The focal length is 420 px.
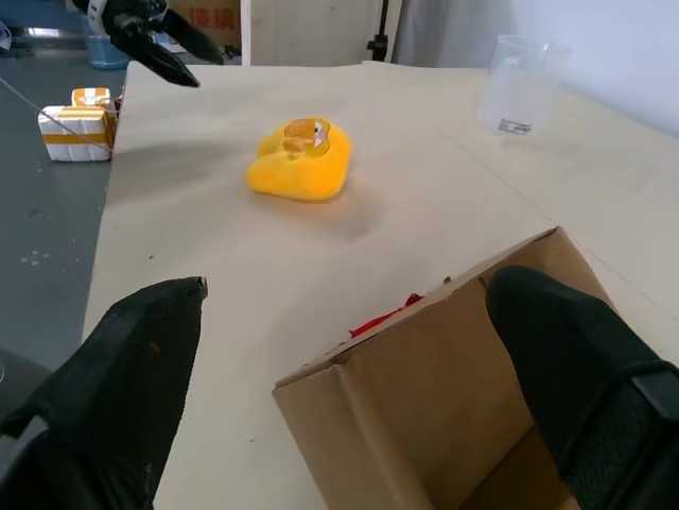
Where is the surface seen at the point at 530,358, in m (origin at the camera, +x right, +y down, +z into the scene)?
(0.039, 0.021, 0.082)

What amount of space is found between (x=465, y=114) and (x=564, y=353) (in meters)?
0.62

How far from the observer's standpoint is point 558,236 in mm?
190

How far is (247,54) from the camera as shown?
1.07 metres

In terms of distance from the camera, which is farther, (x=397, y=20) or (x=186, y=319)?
(x=397, y=20)

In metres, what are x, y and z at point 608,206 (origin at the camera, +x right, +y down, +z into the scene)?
(0.289, -0.048, 0.429)

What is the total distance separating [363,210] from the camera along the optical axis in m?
0.38

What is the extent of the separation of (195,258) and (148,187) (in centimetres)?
11.6

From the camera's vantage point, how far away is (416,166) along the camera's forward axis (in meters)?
0.47

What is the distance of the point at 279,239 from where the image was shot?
0.34 metres

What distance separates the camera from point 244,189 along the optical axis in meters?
0.39

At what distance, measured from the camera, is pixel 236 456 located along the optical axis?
0.19 metres

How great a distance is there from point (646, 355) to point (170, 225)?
333mm

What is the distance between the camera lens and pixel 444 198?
413 millimetres

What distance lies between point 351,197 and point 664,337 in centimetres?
26.5

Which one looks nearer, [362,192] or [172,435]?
[172,435]

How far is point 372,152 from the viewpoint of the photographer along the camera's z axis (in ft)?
1.58

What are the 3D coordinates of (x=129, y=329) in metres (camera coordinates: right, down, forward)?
(-0.033, 0.013, 0.068)

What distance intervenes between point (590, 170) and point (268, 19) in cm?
85.0

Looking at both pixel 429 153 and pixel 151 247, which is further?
pixel 429 153

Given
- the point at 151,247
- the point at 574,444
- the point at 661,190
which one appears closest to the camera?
the point at 574,444

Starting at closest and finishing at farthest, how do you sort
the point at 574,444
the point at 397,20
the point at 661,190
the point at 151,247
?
1. the point at 574,444
2. the point at 151,247
3. the point at 661,190
4. the point at 397,20
